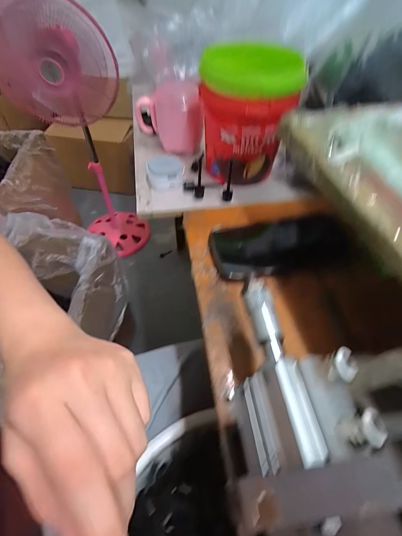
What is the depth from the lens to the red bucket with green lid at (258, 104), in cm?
40.3
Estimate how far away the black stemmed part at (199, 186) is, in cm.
40.1
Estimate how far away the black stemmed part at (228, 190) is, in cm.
39.7
